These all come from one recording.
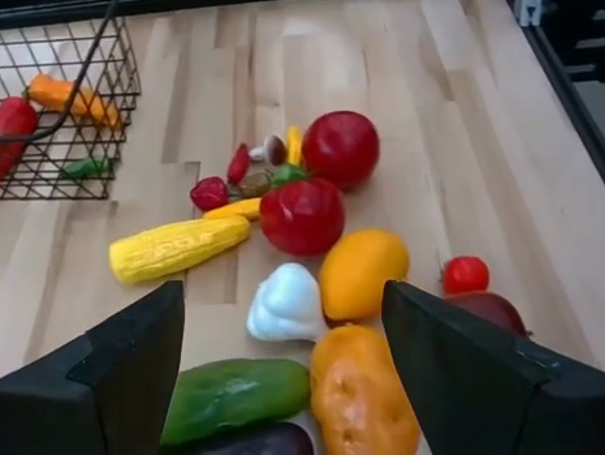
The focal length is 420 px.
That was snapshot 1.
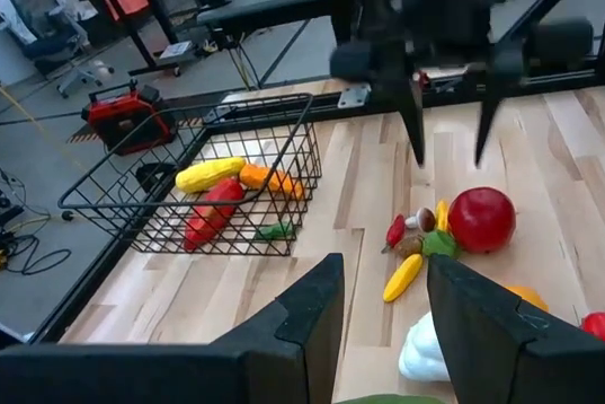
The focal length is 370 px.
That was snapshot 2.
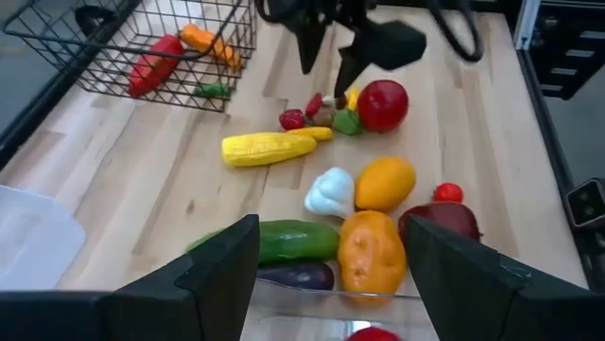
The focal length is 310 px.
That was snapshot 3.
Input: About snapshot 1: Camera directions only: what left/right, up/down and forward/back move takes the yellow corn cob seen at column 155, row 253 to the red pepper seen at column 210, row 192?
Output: right 0.040 m, up 0.053 m and forward 0.043 m
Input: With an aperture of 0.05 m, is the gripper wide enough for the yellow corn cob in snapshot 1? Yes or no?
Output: yes
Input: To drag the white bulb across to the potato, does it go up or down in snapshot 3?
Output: down
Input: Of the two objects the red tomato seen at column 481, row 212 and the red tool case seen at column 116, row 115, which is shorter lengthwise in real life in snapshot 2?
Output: the red tomato
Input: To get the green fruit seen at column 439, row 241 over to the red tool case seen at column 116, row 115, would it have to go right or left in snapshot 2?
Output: left
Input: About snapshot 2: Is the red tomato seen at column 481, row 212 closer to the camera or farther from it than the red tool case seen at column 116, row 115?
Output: closer
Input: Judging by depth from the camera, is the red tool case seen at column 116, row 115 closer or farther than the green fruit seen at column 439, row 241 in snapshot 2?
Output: farther
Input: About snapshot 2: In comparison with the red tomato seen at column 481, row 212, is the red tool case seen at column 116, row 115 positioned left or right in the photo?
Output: left
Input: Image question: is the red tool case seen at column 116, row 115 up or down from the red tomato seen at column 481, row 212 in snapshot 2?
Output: up
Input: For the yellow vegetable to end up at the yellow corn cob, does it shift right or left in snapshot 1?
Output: left
